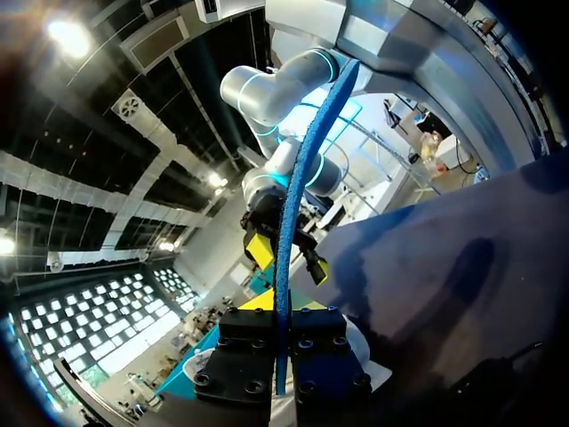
1. For the spot at pixel (403, 190) and the spot at pixel (303, 351), whose distance to the camera is larger?
The spot at pixel (403, 190)
2. Using depth, how far is the spot at pixel (151, 187) from the spot at pixel (403, 190)? A rough figure will do. Spell it out.
Six hundred forty-three centimetres
3. From this vantage point, how far off is the spot at pixel (151, 187)? A rough figure will do. Spell it out.
Four hundred eighty-one centimetres
